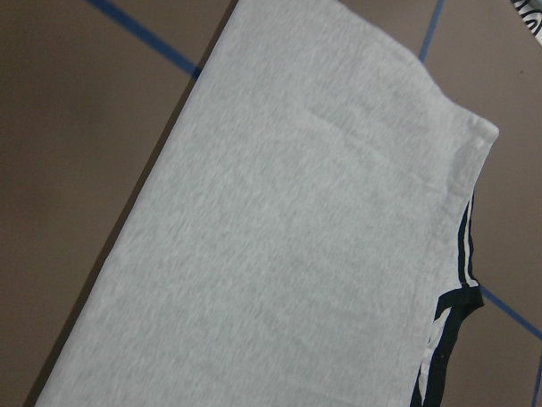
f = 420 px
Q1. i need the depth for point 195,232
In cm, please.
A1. 30 cm

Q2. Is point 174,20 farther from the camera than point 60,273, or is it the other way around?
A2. Point 174,20

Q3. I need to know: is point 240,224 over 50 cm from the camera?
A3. No

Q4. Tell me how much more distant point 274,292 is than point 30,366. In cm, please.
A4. 10 cm

